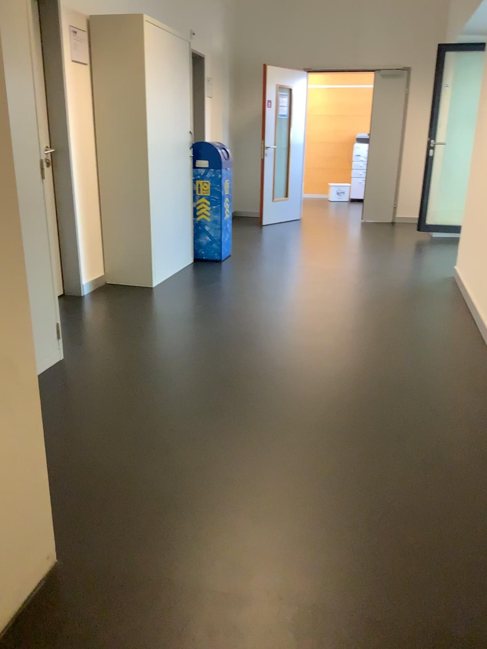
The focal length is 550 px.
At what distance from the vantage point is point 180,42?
4.37 meters

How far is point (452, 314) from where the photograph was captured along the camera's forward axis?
3.71 metres

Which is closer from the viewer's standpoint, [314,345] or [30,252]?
[30,252]

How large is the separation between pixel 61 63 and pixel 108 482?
2.97m

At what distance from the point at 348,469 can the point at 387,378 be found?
860mm

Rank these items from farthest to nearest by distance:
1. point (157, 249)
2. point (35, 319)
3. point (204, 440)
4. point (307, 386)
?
1. point (157, 249)
2. point (307, 386)
3. point (204, 440)
4. point (35, 319)

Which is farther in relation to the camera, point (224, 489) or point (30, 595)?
point (224, 489)

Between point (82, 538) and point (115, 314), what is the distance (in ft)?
7.08

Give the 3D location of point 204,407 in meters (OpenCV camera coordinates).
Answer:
(-0.17, 0.36, 2.38)

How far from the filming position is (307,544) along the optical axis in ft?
5.21

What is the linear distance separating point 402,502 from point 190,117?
4.05 m

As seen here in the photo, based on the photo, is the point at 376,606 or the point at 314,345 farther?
the point at 314,345

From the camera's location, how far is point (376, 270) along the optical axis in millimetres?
4853

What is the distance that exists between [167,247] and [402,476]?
3.03 meters

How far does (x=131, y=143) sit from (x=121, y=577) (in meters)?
3.24

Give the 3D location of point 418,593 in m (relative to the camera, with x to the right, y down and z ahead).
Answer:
(0.45, 0.69, 1.42)

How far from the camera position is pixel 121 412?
2.32 meters

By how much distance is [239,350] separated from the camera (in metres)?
3.01

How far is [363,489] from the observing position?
72.3 inches

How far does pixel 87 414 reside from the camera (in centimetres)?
229

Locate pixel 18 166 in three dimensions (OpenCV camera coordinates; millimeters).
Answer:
(-479, -335, 1161)

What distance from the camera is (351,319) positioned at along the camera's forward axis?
3.56 m

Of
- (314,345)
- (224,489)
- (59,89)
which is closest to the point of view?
(224,489)
